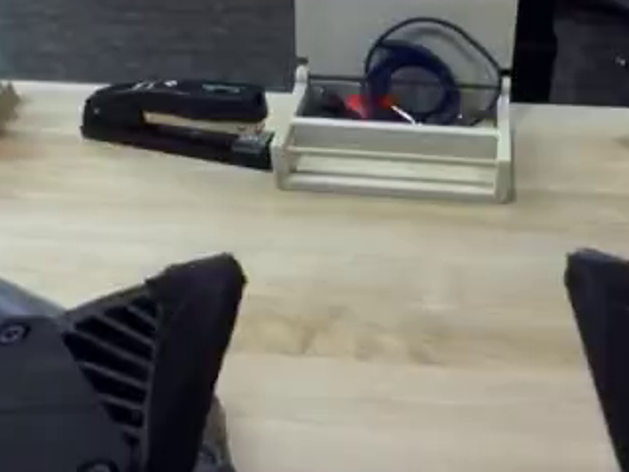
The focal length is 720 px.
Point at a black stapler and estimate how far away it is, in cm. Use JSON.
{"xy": [197, 118], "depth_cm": 58.7}
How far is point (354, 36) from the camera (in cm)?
60.5
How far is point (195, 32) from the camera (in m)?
2.757
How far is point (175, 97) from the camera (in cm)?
58.6
